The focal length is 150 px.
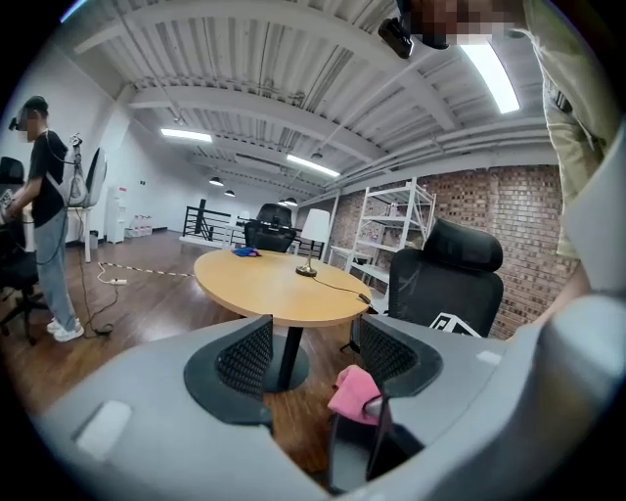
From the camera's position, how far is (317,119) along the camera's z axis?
1.983m

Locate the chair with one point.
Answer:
(452, 282)

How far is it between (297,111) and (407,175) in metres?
2.215

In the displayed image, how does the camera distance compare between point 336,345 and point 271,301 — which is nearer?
point 271,301

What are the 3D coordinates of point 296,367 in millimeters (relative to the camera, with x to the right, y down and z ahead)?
(-128, 869, 875)

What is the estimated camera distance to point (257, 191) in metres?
4.911

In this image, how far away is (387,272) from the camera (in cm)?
225.0

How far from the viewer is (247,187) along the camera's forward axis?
15.734 ft

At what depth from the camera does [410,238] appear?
214.7 centimetres

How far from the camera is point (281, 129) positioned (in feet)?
8.397

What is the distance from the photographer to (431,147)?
161.2 cm

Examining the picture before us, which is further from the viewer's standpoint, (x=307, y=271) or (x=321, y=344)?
(x=321, y=344)

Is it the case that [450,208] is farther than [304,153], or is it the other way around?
[304,153]

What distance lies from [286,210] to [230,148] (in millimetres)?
3428

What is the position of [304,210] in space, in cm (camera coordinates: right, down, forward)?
(-40.0, -139.4, 571.4)

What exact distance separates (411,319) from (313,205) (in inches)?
216.44

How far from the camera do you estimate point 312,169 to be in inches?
155.80

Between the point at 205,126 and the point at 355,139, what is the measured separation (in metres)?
3.406

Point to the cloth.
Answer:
(353, 390)
